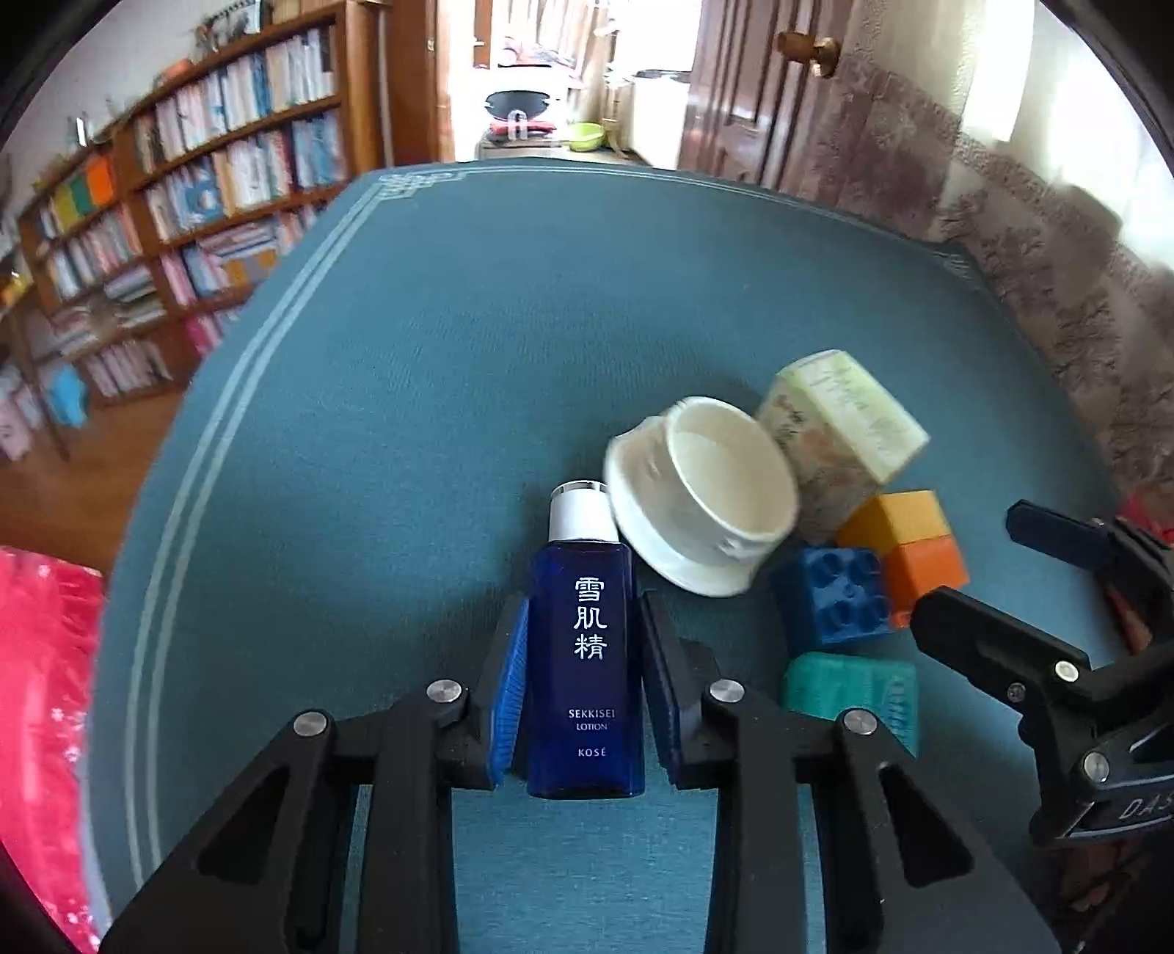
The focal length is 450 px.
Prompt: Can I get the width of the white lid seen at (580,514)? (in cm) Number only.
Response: 1.7

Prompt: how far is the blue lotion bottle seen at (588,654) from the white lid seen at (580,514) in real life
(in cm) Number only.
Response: 3.8

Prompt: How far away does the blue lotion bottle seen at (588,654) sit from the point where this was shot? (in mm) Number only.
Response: 103

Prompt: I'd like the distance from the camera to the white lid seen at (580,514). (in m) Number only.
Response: 0.122

